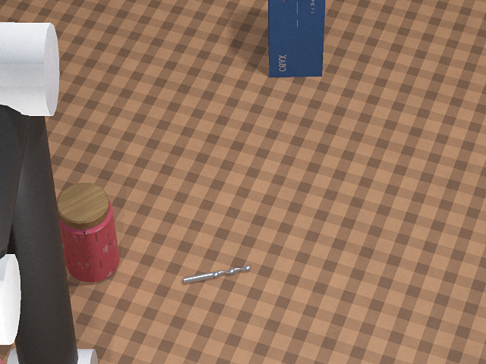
1. Need the camera-distance difference: the point at (x=392, y=14) minus the point at (x=7, y=311).
A) 81 cm
B) 45 cm
A
2. From this vantage point, how far off is the jar seen at (x=88, y=232)?
A) 101 cm
B) 160 cm
B
3. Let me know the depth of the point at (x=230, y=130).
A) 184 cm
B) 117 cm
A
4. Next: the point at (x=187, y=278) or the point at (x=34, y=294), which is closer to the camera?
A) the point at (x=34, y=294)
B) the point at (x=187, y=278)
A
5. how far away is the point at (x=287, y=53) from the camera in this shot
A) 187 cm
B) 46 cm
C) 378 cm
D) 92 cm
A
6. What's the distance from my viewpoint to the point at (x=269, y=49)?
A) 89 cm
B) 399 cm
C) 188 cm
D) 42 cm
C
7. Length of the straight line joining the jar seen at (x=88, y=232) and the point at (x=34, y=294)?
A) 29 cm
B) 19 cm
A
8. How much is the distance from the point at (x=269, y=49) to the point at (x=7, y=311)?
A) 80 cm
B) 17 cm
C) 37 cm
A
